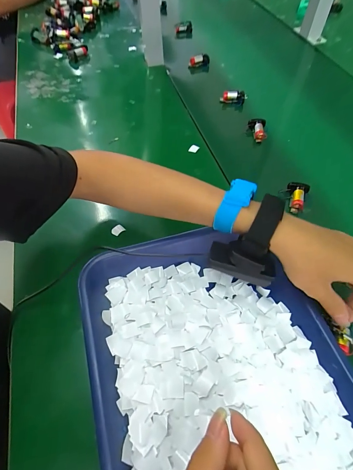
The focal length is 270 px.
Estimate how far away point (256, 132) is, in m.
0.507
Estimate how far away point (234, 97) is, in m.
0.568
